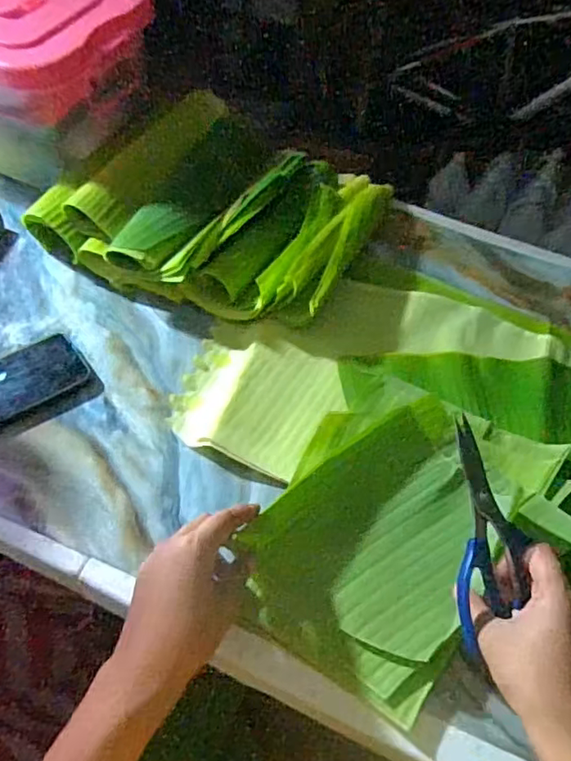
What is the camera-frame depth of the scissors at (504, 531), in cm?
42.1
